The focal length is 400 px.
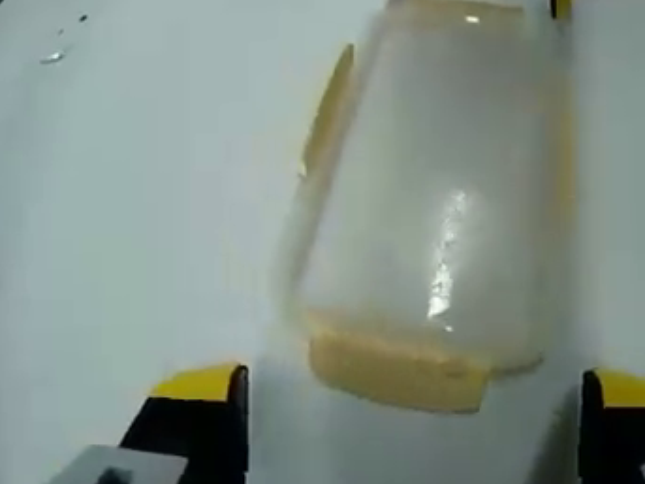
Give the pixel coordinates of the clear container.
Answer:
(435, 213)

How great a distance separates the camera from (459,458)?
0.406 ft

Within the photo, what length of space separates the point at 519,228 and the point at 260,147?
125 millimetres

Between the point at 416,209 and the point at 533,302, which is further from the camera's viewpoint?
the point at 416,209

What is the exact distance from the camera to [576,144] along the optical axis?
15.0 centimetres

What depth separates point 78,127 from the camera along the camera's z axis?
244mm

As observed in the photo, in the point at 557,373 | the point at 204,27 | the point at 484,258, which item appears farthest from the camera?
the point at 204,27

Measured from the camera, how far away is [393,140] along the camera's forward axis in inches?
6.76

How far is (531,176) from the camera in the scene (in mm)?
150

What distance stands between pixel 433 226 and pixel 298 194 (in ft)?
0.20

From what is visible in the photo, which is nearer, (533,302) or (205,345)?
(533,302)

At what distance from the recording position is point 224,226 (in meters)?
0.18

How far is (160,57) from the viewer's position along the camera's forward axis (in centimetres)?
24.4

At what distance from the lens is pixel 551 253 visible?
0.14 m

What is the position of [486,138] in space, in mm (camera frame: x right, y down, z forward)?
(72, -45, 161)

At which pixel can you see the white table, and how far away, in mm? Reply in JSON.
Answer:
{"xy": [87, 193], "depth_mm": 216}

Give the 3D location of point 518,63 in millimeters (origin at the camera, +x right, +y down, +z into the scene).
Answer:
(97, -91, 171)

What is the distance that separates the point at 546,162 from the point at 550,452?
0.12 metres

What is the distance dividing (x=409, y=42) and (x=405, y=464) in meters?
0.20
